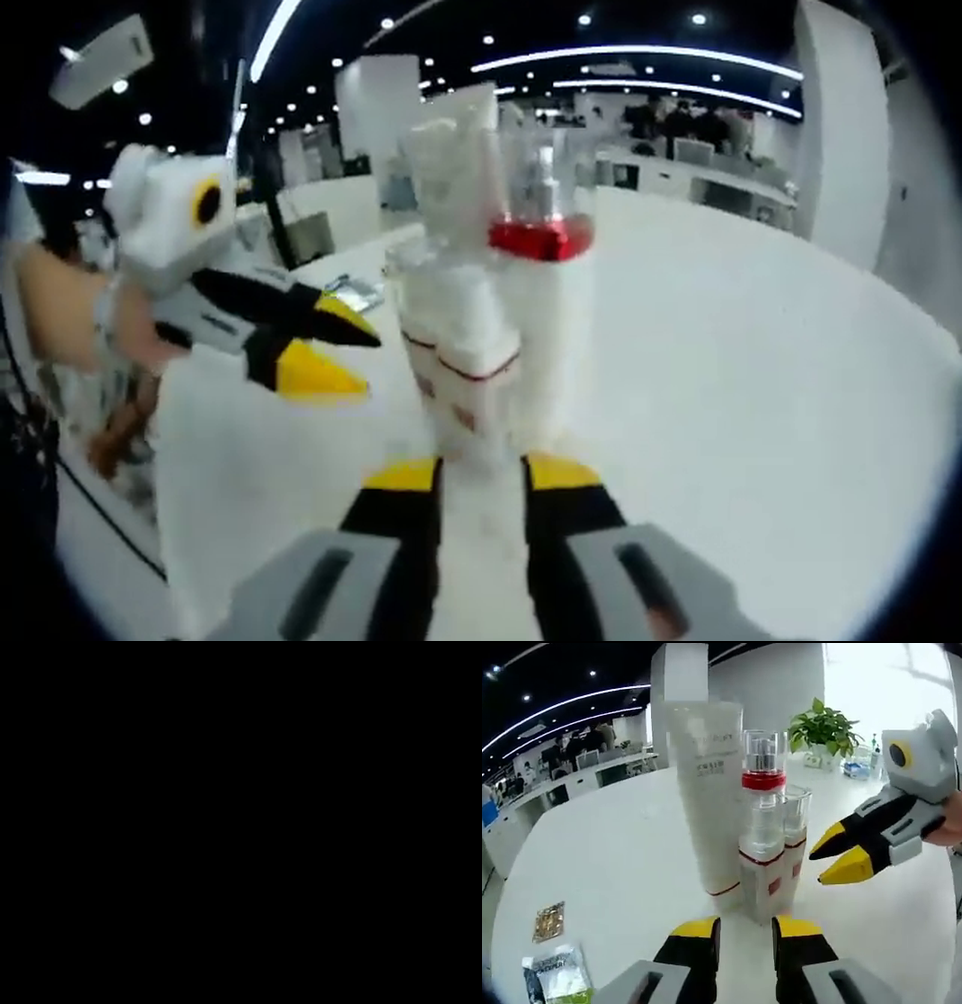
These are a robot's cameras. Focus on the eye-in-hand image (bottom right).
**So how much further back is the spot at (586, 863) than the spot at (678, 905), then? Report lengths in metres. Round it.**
0.07 m

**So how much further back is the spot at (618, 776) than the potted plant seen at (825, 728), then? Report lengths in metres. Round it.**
1.50 m

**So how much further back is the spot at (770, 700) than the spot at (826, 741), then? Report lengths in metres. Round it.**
1.28 m

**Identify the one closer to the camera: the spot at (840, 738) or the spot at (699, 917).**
the spot at (699, 917)

